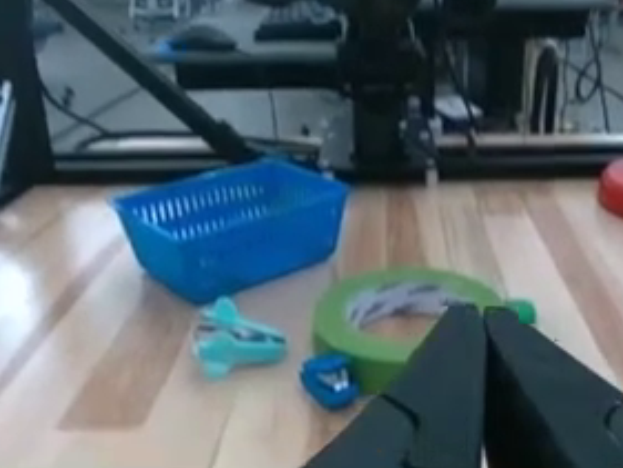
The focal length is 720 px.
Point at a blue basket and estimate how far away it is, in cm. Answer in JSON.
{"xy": [282, 216], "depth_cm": 51.8}
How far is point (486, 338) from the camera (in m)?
0.09
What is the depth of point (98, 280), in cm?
54.1
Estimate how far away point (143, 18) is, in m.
4.24
